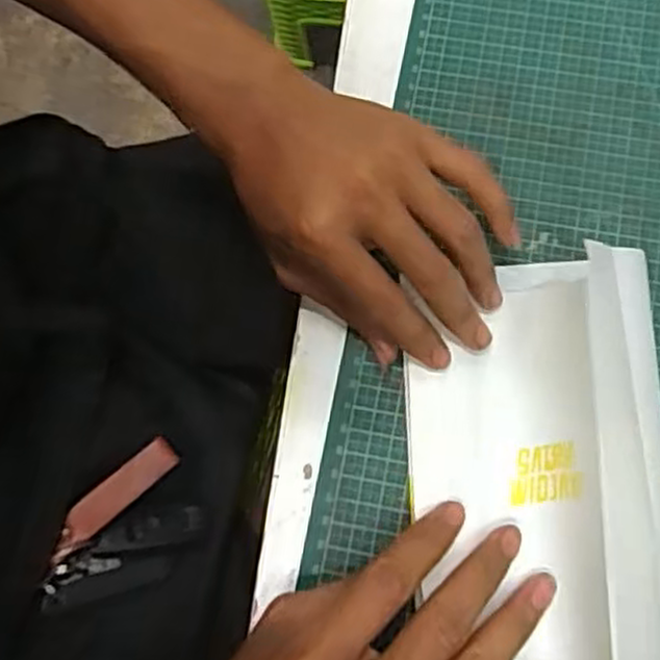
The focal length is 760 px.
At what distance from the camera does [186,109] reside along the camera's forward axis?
1.121 feet

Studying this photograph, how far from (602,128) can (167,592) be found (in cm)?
36.7

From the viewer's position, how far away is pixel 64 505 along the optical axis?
0.484m

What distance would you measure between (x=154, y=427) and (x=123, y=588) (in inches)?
3.49

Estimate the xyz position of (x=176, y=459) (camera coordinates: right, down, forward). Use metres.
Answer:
(-0.087, 0.071, 0.493)

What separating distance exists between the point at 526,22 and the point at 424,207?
0.134m

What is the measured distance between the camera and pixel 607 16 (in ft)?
1.154

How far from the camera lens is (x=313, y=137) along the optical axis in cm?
31.6

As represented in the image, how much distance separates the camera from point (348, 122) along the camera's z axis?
1.057 ft

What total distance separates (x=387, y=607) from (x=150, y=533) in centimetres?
23.2

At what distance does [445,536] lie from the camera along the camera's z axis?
0.329 meters

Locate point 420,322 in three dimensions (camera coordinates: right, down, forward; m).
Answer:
(0.040, -0.005, 0.330)

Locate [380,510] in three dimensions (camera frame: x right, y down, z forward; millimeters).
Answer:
(25, 76, 356)

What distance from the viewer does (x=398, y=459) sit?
14.04 inches

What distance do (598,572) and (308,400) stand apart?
14.8 cm

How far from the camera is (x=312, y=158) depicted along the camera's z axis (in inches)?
12.26

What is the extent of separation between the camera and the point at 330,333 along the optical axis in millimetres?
369

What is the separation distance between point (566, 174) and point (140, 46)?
209 millimetres
